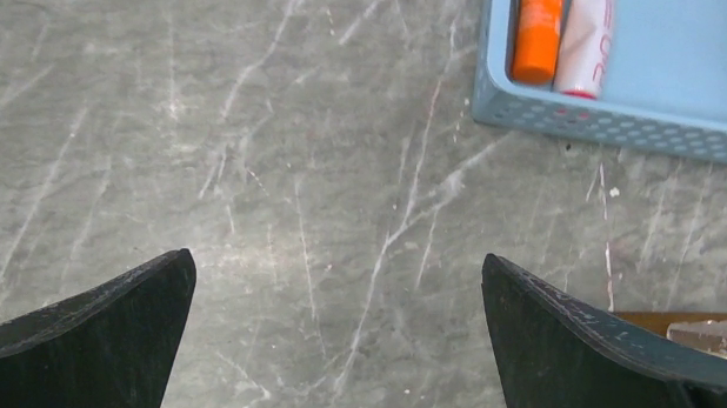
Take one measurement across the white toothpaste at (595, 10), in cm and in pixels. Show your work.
Actual size: about 3.0 cm
Endpoints: (571, 5), (613, 14)
Size in pixels = sqrt((613 - 571)^2 + (14 - 5)^2) = 43 px
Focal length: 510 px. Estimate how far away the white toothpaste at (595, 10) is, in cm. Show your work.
Distance from the camera = focal length * actual size / size in pixels = 510 * 3.0 / 43 = 35.6 cm
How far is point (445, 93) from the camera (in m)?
0.374
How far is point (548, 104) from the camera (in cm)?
30.4
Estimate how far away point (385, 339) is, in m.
0.346
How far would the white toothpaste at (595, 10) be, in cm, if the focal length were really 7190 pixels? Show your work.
Distance from the camera = focal length * actual size / size in pixels = 7190 * 3.0 / 43 = 501.6 cm
